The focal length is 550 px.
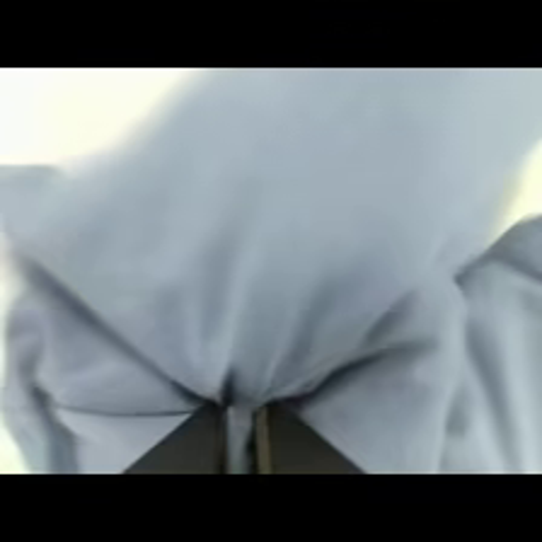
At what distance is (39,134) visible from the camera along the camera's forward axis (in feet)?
0.862

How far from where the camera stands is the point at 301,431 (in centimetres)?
15.7

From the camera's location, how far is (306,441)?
0.490 ft

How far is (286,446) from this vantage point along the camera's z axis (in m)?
0.147

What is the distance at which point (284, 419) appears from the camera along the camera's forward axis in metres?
0.168

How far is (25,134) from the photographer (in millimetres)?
264

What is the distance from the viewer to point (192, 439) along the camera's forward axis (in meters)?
0.151
